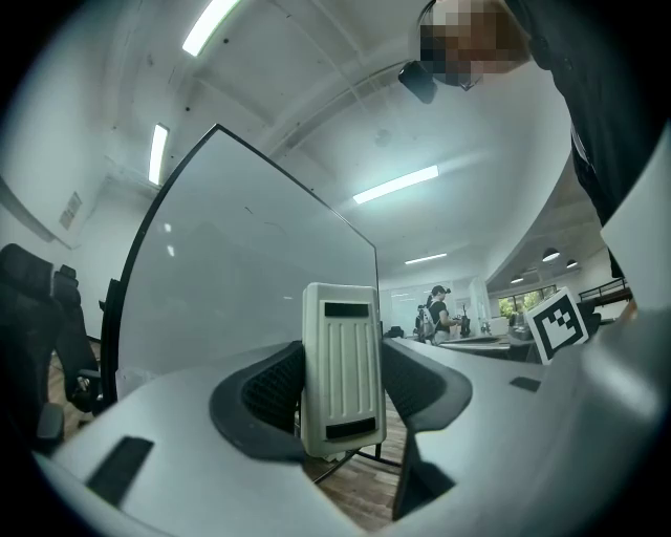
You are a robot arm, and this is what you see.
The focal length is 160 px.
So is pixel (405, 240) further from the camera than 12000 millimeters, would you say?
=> No
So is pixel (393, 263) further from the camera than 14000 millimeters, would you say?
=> No
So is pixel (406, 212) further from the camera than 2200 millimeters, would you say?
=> Yes
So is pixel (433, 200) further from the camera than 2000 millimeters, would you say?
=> Yes
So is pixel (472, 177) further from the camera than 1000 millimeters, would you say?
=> Yes
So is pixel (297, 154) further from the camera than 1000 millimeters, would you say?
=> Yes
